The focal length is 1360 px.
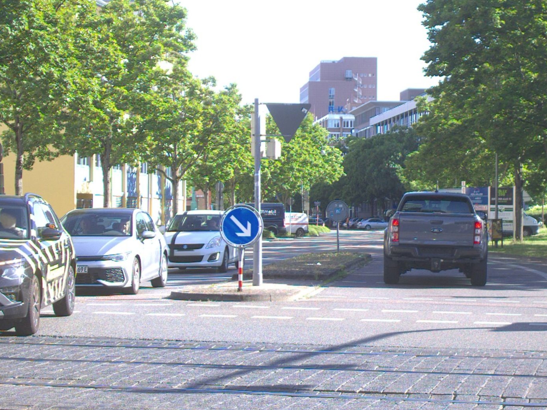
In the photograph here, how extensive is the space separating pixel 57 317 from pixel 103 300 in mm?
3658

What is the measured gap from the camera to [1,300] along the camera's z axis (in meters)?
13.9

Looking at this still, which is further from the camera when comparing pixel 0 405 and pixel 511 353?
pixel 511 353

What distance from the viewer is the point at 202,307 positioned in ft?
62.6

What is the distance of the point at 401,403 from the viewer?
969 centimetres

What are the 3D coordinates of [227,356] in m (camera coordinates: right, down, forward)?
(-0.42, 1.38, 12.43)

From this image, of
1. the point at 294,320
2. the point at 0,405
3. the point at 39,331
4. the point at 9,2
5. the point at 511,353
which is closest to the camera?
the point at 0,405

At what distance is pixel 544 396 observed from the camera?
1001cm

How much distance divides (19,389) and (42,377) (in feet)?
1.95

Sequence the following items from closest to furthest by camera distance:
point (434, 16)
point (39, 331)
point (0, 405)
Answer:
point (0, 405)
point (39, 331)
point (434, 16)

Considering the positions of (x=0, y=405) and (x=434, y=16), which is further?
(x=434, y=16)

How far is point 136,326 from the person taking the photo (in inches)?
625

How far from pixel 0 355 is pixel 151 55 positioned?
4401cm

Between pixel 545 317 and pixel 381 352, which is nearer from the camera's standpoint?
pixel 381 352

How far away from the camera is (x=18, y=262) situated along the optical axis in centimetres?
1407

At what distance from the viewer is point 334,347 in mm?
13749

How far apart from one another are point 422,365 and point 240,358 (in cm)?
166

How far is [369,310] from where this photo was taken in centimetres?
1892

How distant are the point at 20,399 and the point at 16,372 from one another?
5.02ft

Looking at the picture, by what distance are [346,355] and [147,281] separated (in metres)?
10.2

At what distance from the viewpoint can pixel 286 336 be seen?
1491cm

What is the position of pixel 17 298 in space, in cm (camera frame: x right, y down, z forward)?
(-264, 96, 1399)

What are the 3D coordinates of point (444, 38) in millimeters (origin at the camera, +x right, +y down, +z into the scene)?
(6628, -6417, 52621)
